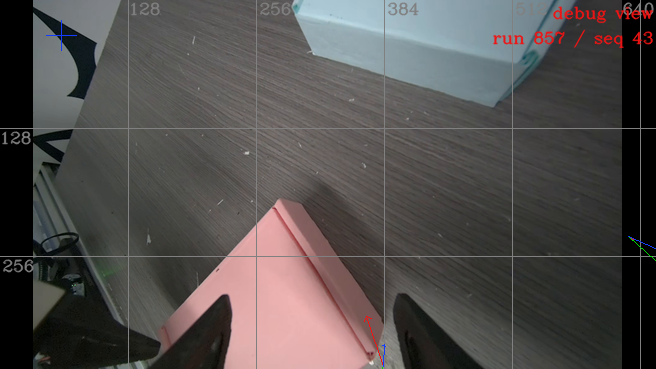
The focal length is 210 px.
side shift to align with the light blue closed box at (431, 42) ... 7 cm to the right
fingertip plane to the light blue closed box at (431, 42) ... 7 cm
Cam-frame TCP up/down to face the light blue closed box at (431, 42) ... Up
